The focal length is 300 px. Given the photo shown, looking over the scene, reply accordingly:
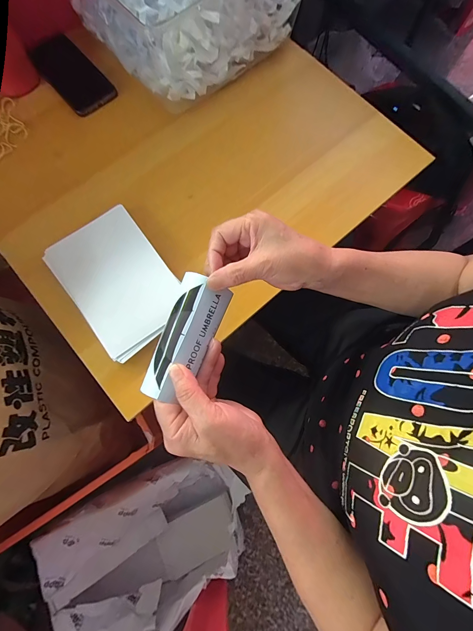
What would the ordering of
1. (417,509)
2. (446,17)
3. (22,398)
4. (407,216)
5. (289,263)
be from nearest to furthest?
1. (417,509)
2. (289,263)
3. (22,398)
4. (407,216)
5. (446,17)

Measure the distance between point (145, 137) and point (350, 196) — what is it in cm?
33.6

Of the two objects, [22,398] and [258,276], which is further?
[22,398]

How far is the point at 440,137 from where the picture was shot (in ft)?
1.990

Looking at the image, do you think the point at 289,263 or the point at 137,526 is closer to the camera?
the point at 289,263

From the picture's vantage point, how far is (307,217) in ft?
1.545

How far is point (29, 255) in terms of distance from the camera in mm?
421

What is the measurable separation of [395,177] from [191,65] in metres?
0.352

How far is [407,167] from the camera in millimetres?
466

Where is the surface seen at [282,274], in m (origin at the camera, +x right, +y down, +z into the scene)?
(0.043, -0.038, 0.275)

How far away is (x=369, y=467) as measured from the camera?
0.241 metres

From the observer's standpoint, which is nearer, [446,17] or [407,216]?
[407,216]

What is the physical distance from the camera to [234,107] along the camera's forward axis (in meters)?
0.472

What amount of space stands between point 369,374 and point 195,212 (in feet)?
1.049

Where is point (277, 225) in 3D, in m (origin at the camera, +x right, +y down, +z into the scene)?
(0.038, -0.085, 0.279)

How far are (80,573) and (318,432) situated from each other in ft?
2.153

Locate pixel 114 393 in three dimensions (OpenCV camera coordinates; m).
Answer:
(-0.154, 0.098, 0.375)

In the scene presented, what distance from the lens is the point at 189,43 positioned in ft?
1.409

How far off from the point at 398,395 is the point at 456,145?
2.056ft

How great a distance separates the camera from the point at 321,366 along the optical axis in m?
0.507

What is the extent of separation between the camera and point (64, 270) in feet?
1.262

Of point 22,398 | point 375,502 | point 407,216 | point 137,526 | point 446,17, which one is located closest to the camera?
point 375,502

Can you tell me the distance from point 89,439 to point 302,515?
48.6 centimetres
